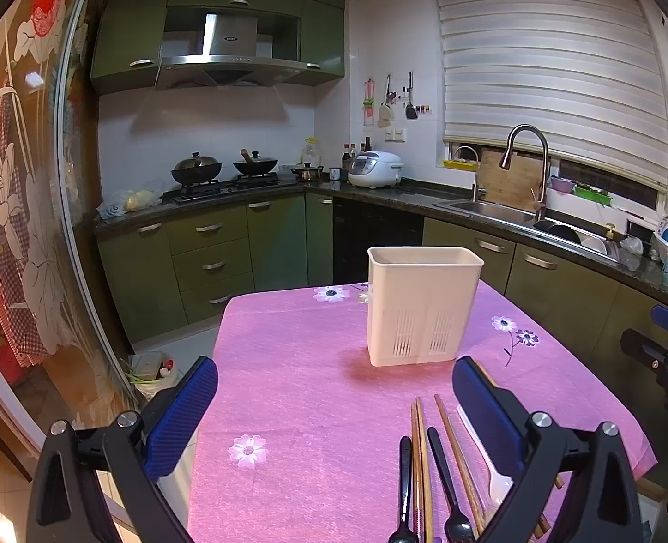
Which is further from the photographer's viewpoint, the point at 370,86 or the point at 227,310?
the point at 370,86

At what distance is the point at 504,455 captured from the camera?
0.060 m

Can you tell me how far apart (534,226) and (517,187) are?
37.8cm

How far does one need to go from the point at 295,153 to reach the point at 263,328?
205.8 cm

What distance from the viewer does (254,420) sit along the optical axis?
0.966 ft

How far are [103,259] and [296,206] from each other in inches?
47.09

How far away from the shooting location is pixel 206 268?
4.966 ft

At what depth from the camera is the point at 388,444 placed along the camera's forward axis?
26.4 centimetres

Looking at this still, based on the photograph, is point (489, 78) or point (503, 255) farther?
point (489, 78)

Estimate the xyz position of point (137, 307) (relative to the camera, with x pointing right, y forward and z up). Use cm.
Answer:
(-109.1, 129.9, -19.2)

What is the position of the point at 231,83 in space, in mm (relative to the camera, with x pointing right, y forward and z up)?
(-721, 1603, 1342)

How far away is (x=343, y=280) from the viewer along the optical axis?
1.693 m

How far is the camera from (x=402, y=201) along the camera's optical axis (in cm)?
121.6

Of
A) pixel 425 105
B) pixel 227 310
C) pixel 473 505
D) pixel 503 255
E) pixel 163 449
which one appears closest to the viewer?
pixel 163 449

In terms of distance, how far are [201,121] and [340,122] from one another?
104.6cm

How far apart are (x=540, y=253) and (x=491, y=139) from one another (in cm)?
91.2

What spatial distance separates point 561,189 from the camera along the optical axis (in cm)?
103.0

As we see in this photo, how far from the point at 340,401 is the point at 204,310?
148.7 cm

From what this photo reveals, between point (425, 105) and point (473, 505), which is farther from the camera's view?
point (425, 105)

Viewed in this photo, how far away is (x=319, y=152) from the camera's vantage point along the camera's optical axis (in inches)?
88.95

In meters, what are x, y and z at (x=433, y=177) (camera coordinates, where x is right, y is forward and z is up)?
(0.615, 1.629, 0.588)

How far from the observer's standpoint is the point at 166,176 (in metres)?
1.634

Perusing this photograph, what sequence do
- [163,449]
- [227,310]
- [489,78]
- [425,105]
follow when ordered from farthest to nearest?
[425,105], [489,78], [227,310], [163,449]
